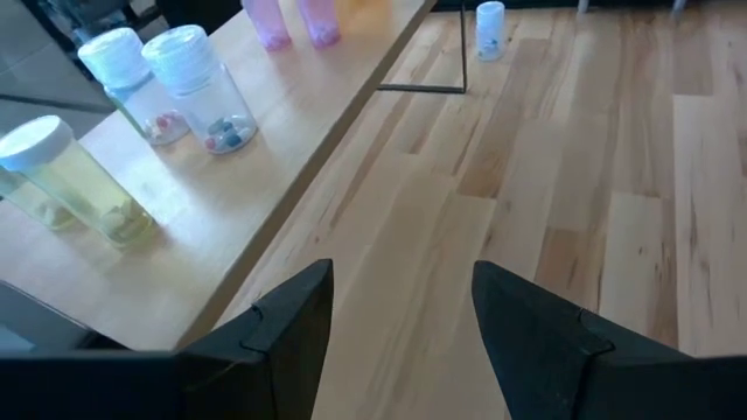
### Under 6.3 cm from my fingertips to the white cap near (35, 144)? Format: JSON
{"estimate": false}

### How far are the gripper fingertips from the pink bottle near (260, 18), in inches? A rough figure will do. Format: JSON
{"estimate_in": 10}

